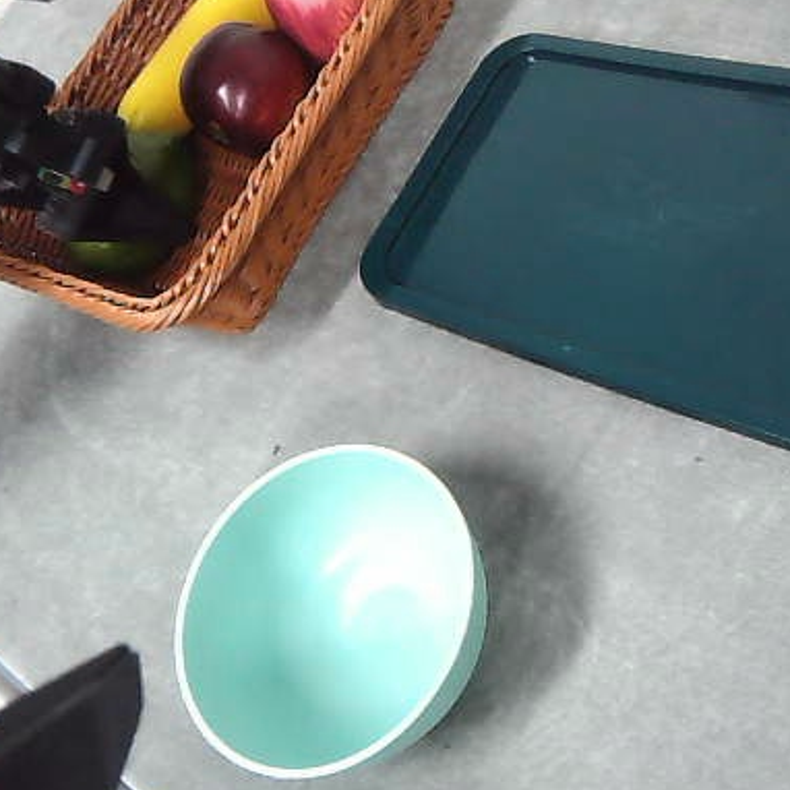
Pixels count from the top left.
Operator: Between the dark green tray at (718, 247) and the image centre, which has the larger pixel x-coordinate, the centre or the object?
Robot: the object
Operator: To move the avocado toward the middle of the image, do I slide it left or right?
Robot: right
